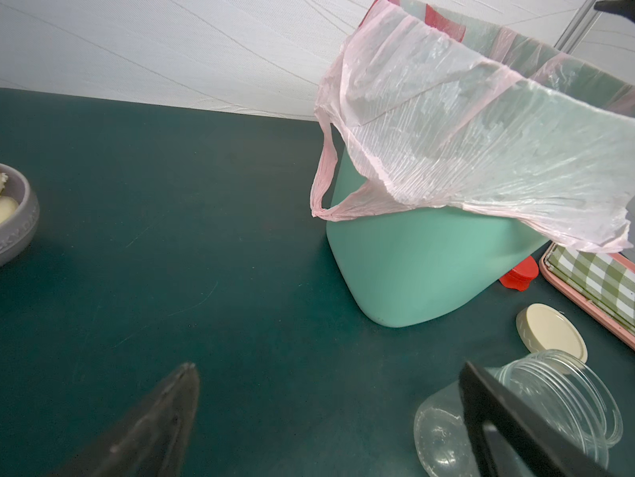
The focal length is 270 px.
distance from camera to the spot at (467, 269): 22.2 cm
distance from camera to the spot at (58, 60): 43.2 cm
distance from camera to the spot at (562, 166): 13.9 cm
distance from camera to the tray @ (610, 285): 44.3 cm
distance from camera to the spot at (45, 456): 20.3 cm
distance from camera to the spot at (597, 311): 39.6 cm
